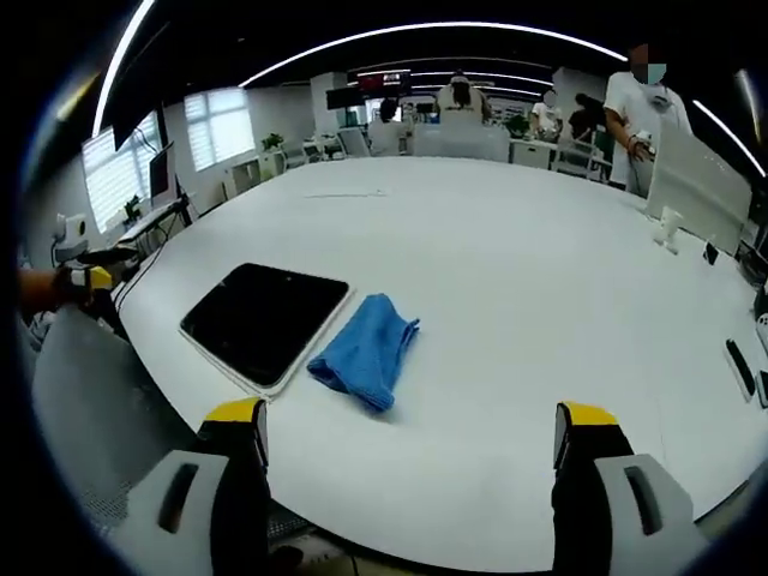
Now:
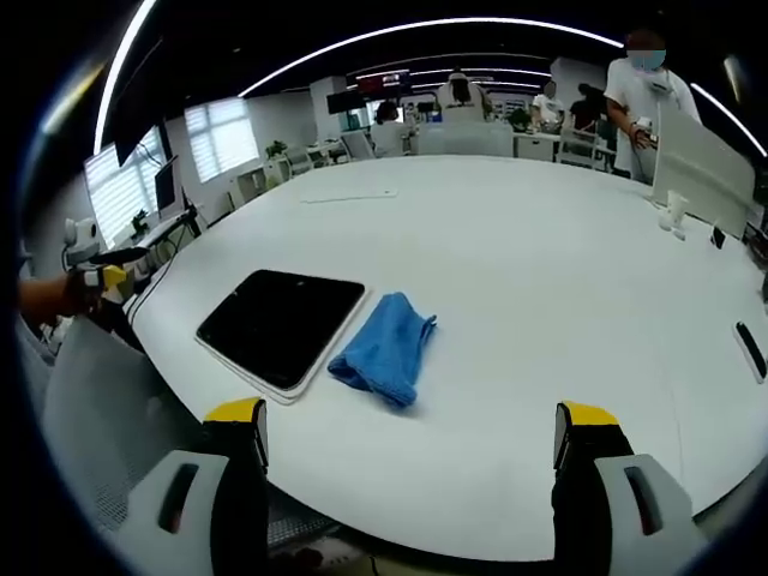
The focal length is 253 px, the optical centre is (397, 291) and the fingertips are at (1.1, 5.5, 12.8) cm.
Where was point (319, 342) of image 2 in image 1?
[301, 339]
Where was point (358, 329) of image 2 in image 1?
[339, 329]
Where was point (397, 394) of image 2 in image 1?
[374, 398]
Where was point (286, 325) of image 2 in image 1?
[269, 321]
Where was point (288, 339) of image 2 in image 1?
[270, 335]
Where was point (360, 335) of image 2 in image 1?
[341, 336]
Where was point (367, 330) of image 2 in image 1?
[348, 331]
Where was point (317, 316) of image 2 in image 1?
[301, 312]
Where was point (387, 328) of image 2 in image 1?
[368, 330]
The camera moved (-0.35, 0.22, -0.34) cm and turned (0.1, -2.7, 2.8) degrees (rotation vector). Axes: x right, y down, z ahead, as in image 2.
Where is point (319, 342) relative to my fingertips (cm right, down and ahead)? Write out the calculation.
In image 1: (301, 339)
Lens distortion: small
Without the rotation = (301, 339) rotated by (-0.1, 2.7, -2.8) degrees = (317, 343)
Parallax in x = 317 - 319 = -2 px, too small to triangulate
Estimated depth: about 23.8 cm
Right of the camera: about -7.7 cm
Down from the camera: about 5.0 cm
Offset = (right, down, depth) - fingertips = (-7.7, 5.0, 23.8) - (1.1, 5.5, 12.8) = (-8.8, -0.5, 11.0) cm
Is that point where the fingertips would close? no
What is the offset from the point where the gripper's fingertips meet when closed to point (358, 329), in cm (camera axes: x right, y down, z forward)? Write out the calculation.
In image 1: (339, 329)
Lens distortion: small
Without the rotation = (339, 329) rotated by (-0.1, 2.7, -2.8) degrees = (353, 332)
Parallax in x = 353 - 358 = -5 px, too small to triangulate
Estimated depth: about 25.2 cm
Right of the camera = (x - centre x) * depth / focal length = (358 - 397) * 25.2 / 253 = -3.9 cm
Down from the camera = (y - centre y) * depth / focal length = (329 - 291) * 25.2 / 253 = 3.8 cm
Offset = (right, down, depth) - fingertips = (-3.9, 3.8, 25.2) - (1.1, 5.5, 12.8) = (-5.0, -1.7, 12.4) cm
Is that point where the fingertips would close? no
